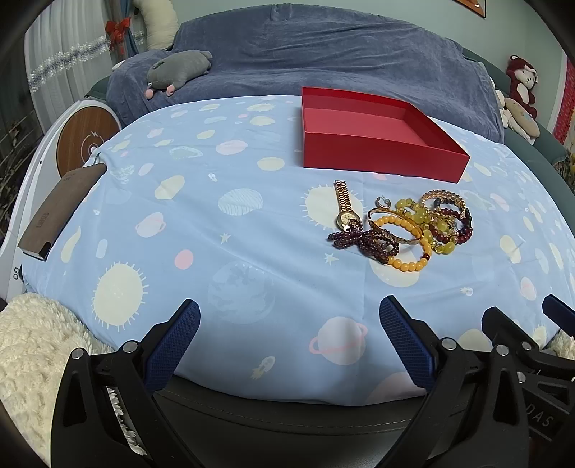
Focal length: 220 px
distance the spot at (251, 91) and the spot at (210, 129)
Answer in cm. approx. 63.1 cm
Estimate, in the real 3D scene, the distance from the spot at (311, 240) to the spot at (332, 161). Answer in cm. approx. 11.6 cm
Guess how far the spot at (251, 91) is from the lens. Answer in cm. approx. 81.7 cm
